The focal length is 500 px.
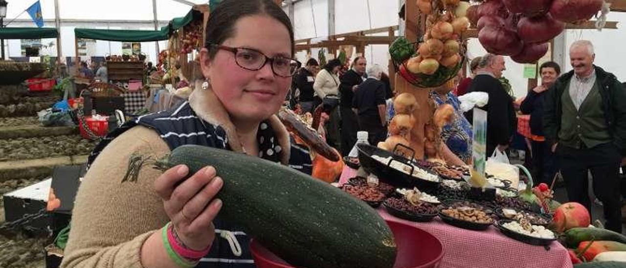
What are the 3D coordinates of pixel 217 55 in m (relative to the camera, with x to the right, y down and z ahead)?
(-0.25, -0.21, 1.29)

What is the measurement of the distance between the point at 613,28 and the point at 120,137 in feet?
25.5

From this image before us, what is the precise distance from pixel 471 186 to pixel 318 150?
2.55 ft

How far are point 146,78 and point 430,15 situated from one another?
46.7 ft

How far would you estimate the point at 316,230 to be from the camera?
102 cm

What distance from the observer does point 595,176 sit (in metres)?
4.94

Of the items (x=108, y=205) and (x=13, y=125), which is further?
(x=13, y=125)

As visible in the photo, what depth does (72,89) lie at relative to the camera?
12297 mm

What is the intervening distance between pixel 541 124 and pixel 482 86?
2.13m

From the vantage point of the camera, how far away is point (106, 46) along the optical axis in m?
27.8

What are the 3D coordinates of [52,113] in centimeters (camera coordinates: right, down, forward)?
(-456, -35, 870)

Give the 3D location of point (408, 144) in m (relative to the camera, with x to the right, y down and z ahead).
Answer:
(0.66, 0.07, 3.43)

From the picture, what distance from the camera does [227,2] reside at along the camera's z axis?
1.34 meters

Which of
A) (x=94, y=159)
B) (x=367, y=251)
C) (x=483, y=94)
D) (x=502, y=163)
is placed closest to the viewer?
(x=367, y=251)

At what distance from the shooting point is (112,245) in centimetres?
104

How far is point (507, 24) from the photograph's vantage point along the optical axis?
2.09m

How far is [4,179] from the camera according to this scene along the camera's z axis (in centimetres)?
648

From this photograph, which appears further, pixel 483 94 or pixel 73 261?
pixel 483 94

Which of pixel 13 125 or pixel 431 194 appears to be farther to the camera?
pixel 13 125

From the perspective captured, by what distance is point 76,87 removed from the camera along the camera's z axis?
13992 millimetres

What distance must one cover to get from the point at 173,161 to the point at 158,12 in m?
28.2

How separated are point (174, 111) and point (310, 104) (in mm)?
8593

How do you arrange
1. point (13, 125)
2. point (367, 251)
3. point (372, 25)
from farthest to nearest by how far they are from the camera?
point (372, 25) > point (13, 125) > point (367, 251)
